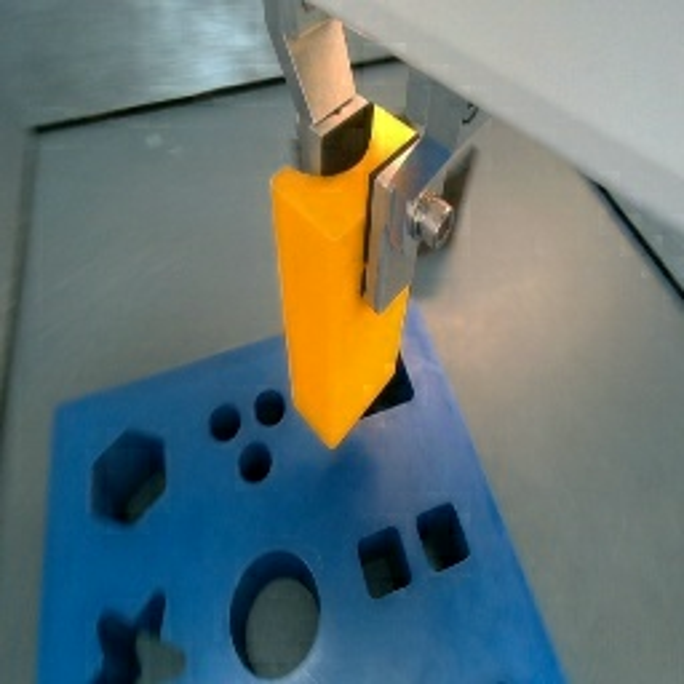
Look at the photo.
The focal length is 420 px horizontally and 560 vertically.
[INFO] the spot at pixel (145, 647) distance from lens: 0.230 meters
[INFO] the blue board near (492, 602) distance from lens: 0.202 meters
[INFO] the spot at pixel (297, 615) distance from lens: 0.239 meters
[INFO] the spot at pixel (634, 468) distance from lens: 0.287 meters
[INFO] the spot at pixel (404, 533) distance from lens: 0.216 meters
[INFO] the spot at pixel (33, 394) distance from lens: 0.300 meters
